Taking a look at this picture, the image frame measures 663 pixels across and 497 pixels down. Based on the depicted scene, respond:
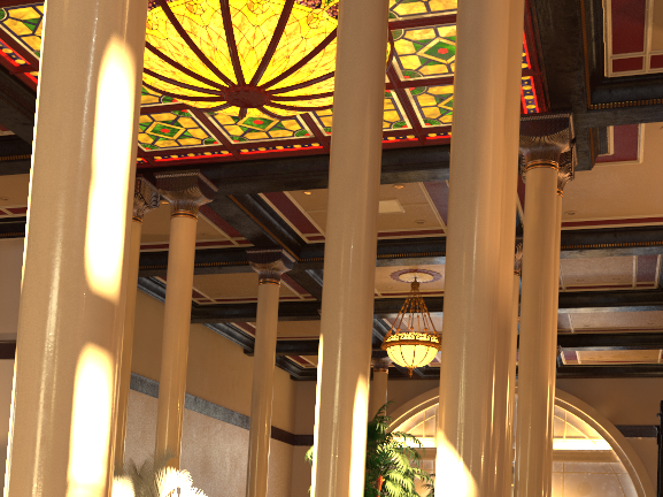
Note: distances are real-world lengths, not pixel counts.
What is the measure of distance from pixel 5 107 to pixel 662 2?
23.4ft

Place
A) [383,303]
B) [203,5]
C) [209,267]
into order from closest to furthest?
[203,5] → [209,267] → [383,303]

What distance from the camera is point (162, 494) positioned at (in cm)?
1225

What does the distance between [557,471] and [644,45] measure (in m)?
18.2

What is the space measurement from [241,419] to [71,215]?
22472 mm

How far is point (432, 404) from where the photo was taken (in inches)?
1111

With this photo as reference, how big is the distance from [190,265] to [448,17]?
16.4ft

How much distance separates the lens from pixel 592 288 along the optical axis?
19586mm

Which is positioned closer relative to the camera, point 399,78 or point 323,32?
point 323,32

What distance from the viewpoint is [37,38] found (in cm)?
1107

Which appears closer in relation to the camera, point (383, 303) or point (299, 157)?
point (299, 157)

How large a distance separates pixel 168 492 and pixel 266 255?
549 cm

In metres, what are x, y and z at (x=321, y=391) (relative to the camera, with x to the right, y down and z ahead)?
(-0.06, 0.93, 6.54)

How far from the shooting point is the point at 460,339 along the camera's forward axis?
6.35 m

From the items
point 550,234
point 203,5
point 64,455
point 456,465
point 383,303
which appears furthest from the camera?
point 383,303

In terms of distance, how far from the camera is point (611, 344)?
23.2 m

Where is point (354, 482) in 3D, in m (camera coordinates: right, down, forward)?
(0.17, 1.50, 6.33)

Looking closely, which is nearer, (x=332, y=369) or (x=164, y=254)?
(x=332, y=369)

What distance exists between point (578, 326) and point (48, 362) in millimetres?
20558

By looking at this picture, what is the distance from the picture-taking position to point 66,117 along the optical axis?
136 inches

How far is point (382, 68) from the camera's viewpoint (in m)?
7.19

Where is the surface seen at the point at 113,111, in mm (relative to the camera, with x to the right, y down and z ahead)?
(-739, -446, 3497)

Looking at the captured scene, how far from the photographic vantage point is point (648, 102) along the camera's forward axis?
11.4 m
